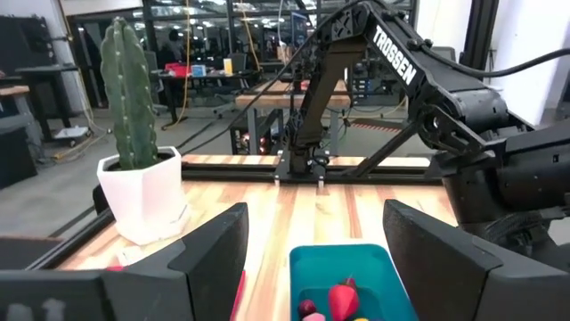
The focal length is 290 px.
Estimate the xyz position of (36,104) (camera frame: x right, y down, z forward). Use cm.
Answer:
(-291.6, -67.6, 330.2)

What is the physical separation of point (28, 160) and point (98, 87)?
7.748ft

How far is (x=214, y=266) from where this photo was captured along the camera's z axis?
72mm

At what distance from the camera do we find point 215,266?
0.073 meters

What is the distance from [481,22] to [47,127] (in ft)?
14.471

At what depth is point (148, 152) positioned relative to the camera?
498mm

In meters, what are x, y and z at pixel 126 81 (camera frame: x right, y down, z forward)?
(-0.253, -0.128, 0.449)

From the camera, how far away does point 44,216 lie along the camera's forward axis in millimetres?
2142

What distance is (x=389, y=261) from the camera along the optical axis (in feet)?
1.238

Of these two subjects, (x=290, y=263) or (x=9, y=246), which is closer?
(x=290, y=263)

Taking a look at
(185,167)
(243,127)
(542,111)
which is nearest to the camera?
(185,167)

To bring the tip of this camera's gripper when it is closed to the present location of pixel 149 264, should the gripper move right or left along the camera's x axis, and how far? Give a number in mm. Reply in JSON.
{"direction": "left", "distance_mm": 40}

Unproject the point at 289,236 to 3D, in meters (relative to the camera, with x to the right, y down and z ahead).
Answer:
(0.003, 0.134, 0.526)

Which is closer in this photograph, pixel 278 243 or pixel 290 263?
pixel 290 263

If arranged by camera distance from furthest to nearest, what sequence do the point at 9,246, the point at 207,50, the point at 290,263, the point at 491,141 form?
the point at 207,50 → the point at 9,246 → the point at 290,263 → the point at 491,141

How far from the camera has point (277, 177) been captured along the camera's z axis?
716 mm

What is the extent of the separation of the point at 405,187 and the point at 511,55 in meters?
3.787

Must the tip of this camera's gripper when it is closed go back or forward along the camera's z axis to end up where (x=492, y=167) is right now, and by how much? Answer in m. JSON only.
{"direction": "forward", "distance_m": 0.146}

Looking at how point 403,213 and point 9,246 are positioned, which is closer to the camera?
point 403,213

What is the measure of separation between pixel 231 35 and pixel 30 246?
3.533 metres

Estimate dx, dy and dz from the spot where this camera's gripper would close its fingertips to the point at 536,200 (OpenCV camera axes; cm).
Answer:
(18.7, 1.0, 11.7)

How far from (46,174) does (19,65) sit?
125.5cm

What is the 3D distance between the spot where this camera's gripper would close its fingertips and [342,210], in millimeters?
514

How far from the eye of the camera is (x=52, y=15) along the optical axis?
160.45 inches

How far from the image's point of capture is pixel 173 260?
6.3 cm

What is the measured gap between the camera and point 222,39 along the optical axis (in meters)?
4.420

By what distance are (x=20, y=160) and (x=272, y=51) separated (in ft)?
9.614
